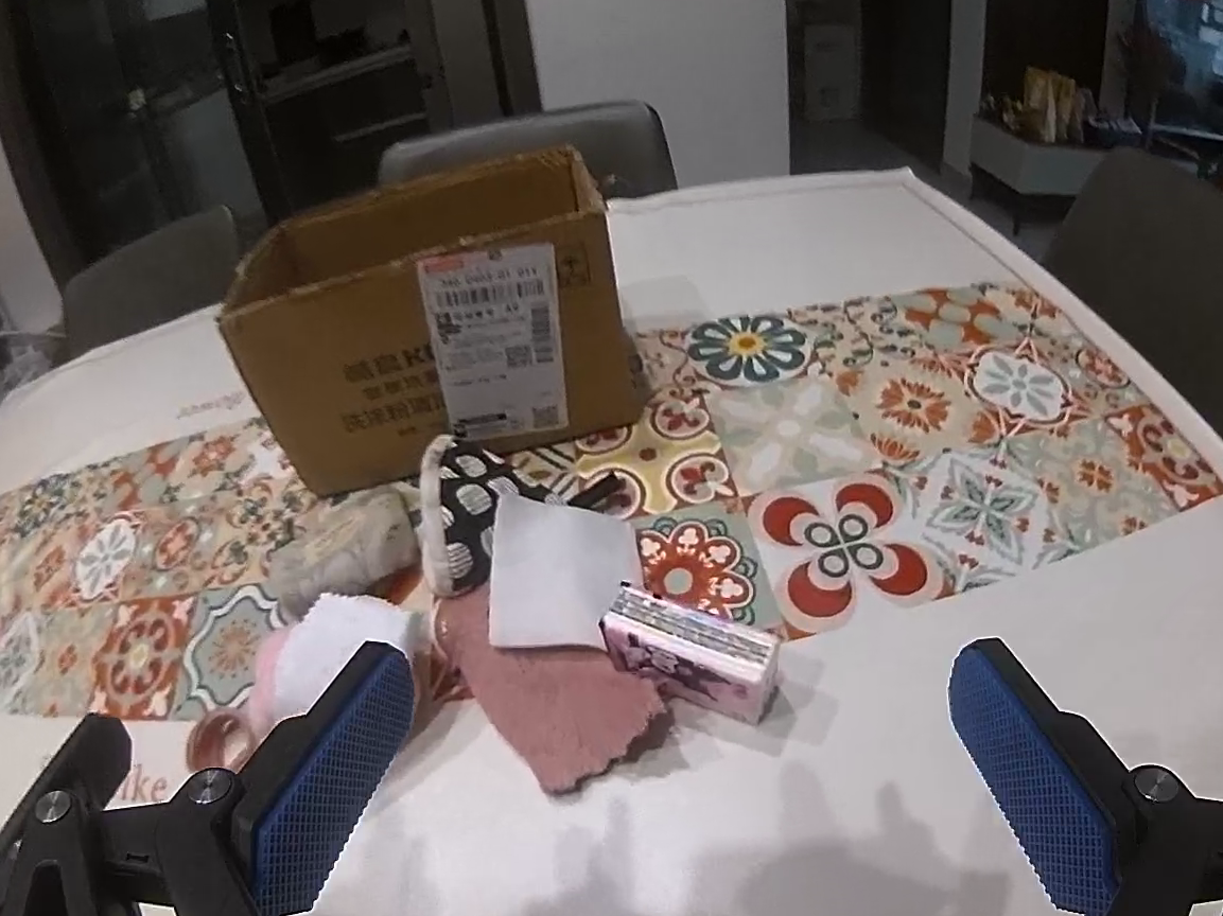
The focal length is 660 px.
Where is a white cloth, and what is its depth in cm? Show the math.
Pixel: (555, 573)
Edges: (490, 570), (642, 577)
Span in pixels = √((642 − 490)² + (577 − 570)²) = 152 px
Actual span ≈ 7.6 cm
Depth = focal length × actual span ÷ span in pixels = 660 × 7.6 ÷ 152 = 33.0 cm
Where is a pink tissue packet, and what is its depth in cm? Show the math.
Pixel: (693, 657)
Edges: (598, 624), (776, 684)
Span in pixels = √((776 − 598)² + (684 − 624)²) = 188 px
Actual span ≈ 7.5 cm
Depth = focal length × actual span ÷ span in pixels = 660 × 7.5 ÷ 188 = 26.3 cm
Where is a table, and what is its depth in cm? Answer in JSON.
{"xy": [884, 785], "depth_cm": 24.7}
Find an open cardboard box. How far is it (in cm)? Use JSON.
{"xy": [438, 350], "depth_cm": 35.0}
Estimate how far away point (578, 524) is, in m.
0.335
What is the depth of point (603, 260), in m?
0.341
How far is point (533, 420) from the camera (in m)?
0.401
